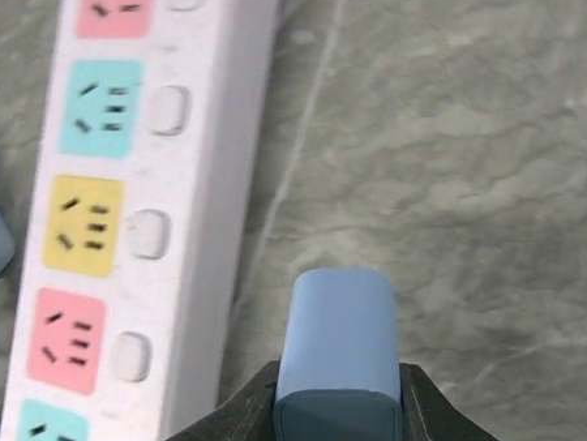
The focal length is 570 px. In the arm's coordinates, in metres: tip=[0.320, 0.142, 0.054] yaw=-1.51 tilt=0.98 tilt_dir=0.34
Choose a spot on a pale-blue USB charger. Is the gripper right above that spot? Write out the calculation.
Pale-blue USB charger: pixel (337, 398)
Where the gripper would land: (401, 367)
Error right in the picture ≈ 0.014 m (measured in the arm's xy plane; from this camera angle, the point appears left of the landing spot)
Error up in the picture ≈ -0.002 m
Picture right, in the arm's axes = (cos(yaw), sin(yaw)) = (cos(-1.51), sin(-1.51)) = (0.061, -0.998)
Picture up, in the arm's axes = (-sin(yaw), cos(yaw)) = (0.998, 0.061)
Move = error right × picture right + error up × picture up = 0.014 × (0.061, -0.998) + (-0.002) × (0.998, 0.061) = (-0.001, -0.014) m
Target = tip + move = (0.320, 0.142) + (-0.001, -0.014) = (0.319, 0.128) m
Distance to move = √((-0.001)² + (-0.014)²) = 0.014 m
Lined up (within 0.02 m)? 0.014 < 0.02, so yes
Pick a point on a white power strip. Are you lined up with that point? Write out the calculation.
White power strip: pixel (157, 91)
Where the gripper would land: (401, 367)
Error right in the picture ≈ -0.074 m
Error up in the picture ≈ 0.093 m
Picture right, in the arm's axes = (cos(yaw), sin(yaw)) = (cos(-1.51), sin(-1.51)) = (0.061, -0.998)
Picture up, in the arm's axes = (-sin(yaw), cos(yaw)) = (0.998, 0.061)
Move = error right × picture right + error up × picture up = -0.074 × (0.061, -0.998) + 0.093 × (0.998, 0.061) = (0.088, 0.080) m
Target = tip + move = (0.320, 0.142) + (0.088, 0.080) = (0.408, 0.222) m
Distance to move = √(0.088² + 0.080²) = 0.119 m
Lined up (within 0.02 m)? 0.119 ≥ 0.02, so no
